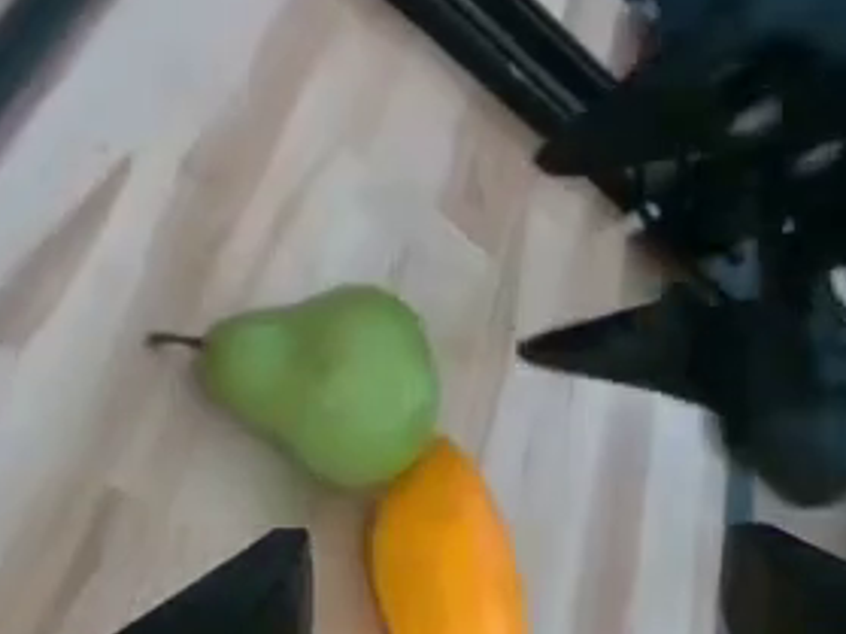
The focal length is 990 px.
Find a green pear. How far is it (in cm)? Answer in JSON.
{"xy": [319, 371], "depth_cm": 35.9}
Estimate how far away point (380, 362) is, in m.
0.363
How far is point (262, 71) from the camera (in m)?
0.456
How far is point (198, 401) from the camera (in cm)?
37.5
